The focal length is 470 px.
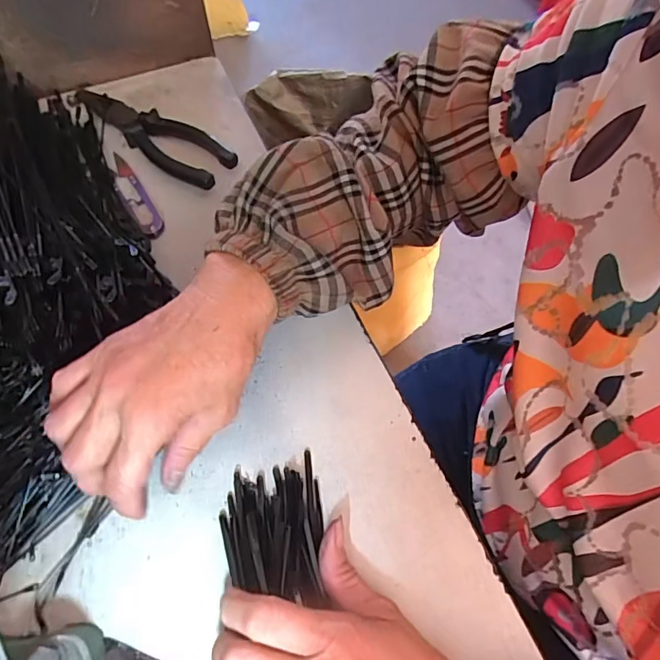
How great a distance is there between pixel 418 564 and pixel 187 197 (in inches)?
13.05

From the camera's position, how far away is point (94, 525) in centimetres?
29.0

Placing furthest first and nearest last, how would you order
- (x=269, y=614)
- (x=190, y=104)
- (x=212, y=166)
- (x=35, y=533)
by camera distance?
(x=190, y=104) > (x=212, y=166) > (x=35, y=533) > (x=269, y=614)

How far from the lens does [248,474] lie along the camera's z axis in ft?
0.995

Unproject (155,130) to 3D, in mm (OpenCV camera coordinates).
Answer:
(-156, -178, 430)

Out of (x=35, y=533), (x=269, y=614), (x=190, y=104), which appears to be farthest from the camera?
(x=190, y=104)

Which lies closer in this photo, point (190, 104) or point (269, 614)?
point (269, 614)

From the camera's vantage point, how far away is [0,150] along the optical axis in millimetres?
349

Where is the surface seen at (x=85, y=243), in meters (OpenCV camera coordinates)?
(-0.170, -0.060, 0.334)

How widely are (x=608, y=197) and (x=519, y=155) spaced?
0.199 ft

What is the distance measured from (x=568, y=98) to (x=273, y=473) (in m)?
0.265

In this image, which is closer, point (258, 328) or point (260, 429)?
point (258, 328)

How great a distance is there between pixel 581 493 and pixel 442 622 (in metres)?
0.111

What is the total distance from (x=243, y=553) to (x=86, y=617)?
0.312 ft

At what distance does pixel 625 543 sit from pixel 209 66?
1.743 feet

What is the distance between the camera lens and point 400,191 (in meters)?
0.302

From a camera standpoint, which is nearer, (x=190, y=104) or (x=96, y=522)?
(x=96, y=522)

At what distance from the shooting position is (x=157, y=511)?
29.3 cm

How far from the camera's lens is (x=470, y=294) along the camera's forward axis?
47.91 inches

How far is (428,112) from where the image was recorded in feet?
0.939

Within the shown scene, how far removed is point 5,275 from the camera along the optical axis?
0.297 metres

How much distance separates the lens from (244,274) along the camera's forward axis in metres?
0.268

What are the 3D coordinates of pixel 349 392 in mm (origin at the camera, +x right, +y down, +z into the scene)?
(14, 44, 329)
